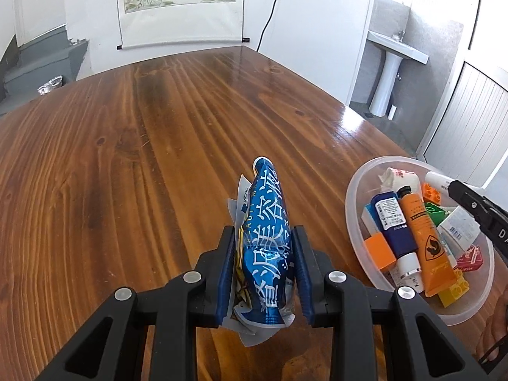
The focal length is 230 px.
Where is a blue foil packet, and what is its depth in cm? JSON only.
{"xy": [264, 255], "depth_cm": 9.2}
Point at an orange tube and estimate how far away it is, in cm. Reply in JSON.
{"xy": [439, 276], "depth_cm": 14.9}
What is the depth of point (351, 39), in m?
1.057
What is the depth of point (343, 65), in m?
1.168
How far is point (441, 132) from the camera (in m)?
1.277
